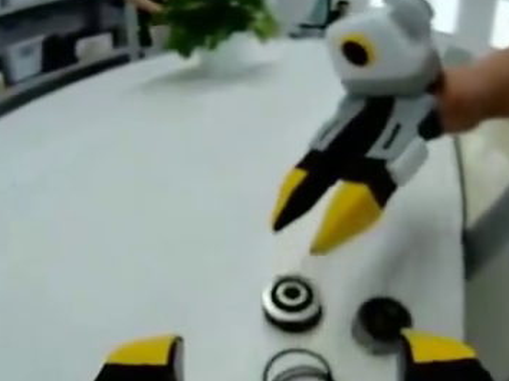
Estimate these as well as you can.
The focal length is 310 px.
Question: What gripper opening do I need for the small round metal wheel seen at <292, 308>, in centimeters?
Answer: Side to side, the width of the small round metal wheel seen at <292, 308> is about 4.0 cm.

